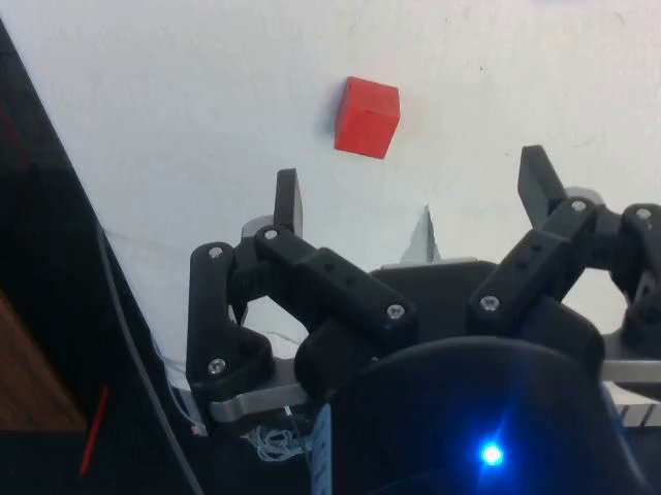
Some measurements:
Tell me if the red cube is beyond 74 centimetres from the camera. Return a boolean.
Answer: False
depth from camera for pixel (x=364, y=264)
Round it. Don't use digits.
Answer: Seventy-seven centimetres.
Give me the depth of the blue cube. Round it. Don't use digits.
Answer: Not in view.
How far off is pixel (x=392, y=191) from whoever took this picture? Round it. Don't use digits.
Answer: Sixty-eight centimetres.
